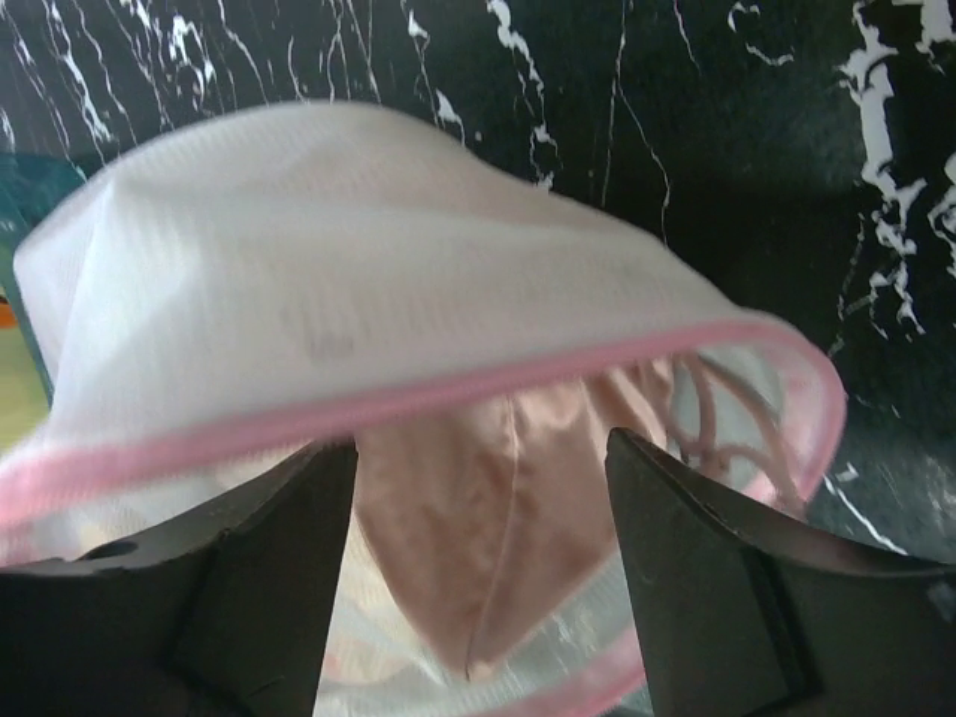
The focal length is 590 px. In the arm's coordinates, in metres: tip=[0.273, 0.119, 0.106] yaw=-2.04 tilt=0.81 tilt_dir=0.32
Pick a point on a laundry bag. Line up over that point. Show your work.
Laundry bag: pixel (284, 277)
Spot straight below the gripper: (627, 351)
Gap right in the image ≈ -0.018 m
Gap up in the image ≈ 0.046 m
Image right, in the arm's axes = (cos(yaw), sin(yaw)) = (cos(-2.04), sin(-2.04)) = (-0.452, -0.892)
Image up, in the arm's axes = (-sin(yaw), cos(yaw)) = (0.892, -0.452)
Move = gap right · image right + gap up · image up = -0.018 · (-0.452, -0.892) + 0.046 · (0.892, -0.452) = (0.049, -0.005) m
New position = tip + move = (0.273, 0.119) + (0.049, -0.005) = (0.322, 0.114) m
Length of the move = √(0.049² + (-0.005)²) = 0.049 m
Already lined up (within 0.02 m)? 0.049 ≥ 0.02, so no
